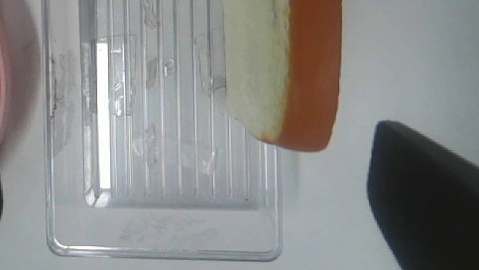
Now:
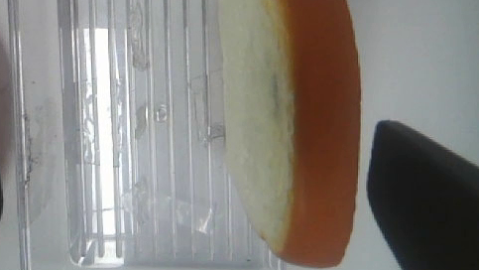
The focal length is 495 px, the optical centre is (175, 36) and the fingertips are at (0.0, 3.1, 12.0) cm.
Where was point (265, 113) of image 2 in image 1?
[265, 28]
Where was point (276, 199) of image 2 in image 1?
[274, 92]
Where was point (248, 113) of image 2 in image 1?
[249, 40]
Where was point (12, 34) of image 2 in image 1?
out of view
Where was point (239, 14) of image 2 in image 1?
out of view
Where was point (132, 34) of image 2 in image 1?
out of view
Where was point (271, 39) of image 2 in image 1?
out of view
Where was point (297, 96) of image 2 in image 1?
out of view
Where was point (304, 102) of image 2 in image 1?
[298, 3]
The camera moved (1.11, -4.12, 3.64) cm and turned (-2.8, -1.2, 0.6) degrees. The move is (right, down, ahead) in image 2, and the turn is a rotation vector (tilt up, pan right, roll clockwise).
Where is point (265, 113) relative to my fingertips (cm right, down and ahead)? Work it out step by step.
In image 1: (265, 28)
Lens distortion: small
Without the rotation = (265, 28) rotated by (2.8, 1.2, -0.6) degrees = (276, 3)
Shift in y = 3 - 113 = -110 px
Pixels from centre = 3 - 36 = -33 px
Depth = (focal length * move down - pixels from centre * move ahead) / shift = (495 * (-4.12) - (-33) * 3.64) / (-110) = (-2039.4 - (-120.12)) / (-110) = -1919.28 / (-110) = 17.4 cm
Right of the camera = (x - centre x) * depth / focal length = (265 - 175) * 17.4 / 495 = 3.2 cm
Down from the camera = (y - centre y) * depth / focal length = (113 - 36) * 17.4 / 495 = 2.7 cm
Offset = (right, down, depth) - fingertips = (3.2, 2.7, 17.4) - (0.0, 3.1, 12.0) = (3.2, -0.4, 5.4) cm
Between the fingers? no
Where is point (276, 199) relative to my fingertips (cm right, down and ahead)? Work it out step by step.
In image 1: (274, 92)
Lens distortion: small
Without the rotation = (274, 92) rotated by (2.8, 1.2, -0.6) degrees = (285, 67)
Shift in y = 67 - 199 = -132 px
Pixels from centre = 67 - 36 = 31 px
Depth = (focal length * move down - pixels from centre * move ahead) / shift = (495 * (-4.12) - 31 * 3.64) / (-132) = (-2039.4 - 112.84) / (-132) = -2152.24 / (-132) = 16.3 cm
Right of the camera = (x - centre x) * depth / focal length = (276 - 175) * 16.3 / 495 = 3.3 cm
Down from the camera = (y - centre y) * depth / focal length = (199 - 36) * 16.3 / 495 = 5.4 cm
Offset = (right, down, depth) - fingertips = (3.3, 5.4, 16.3) - (0.0, 3.1, 12.0) = (3.3, 2.3, 4.3) cm
Between the fingers? no
